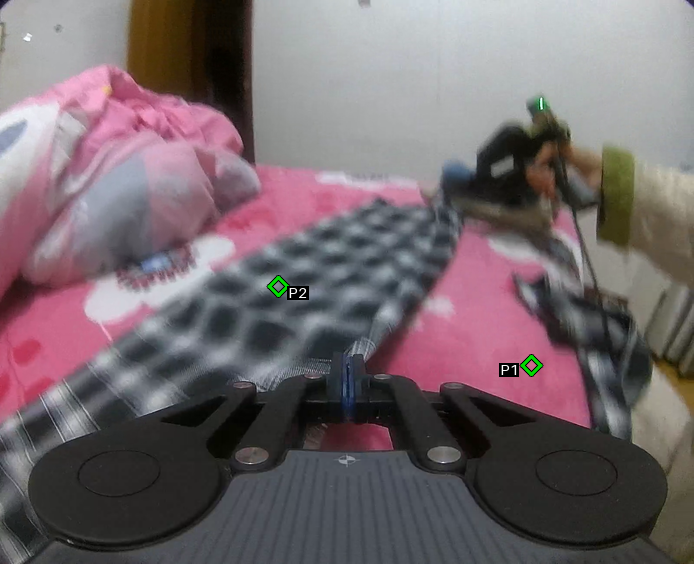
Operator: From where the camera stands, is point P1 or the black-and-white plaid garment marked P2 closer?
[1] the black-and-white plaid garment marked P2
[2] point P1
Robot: 2
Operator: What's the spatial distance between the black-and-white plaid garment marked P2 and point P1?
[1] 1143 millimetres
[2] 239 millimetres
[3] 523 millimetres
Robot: 2
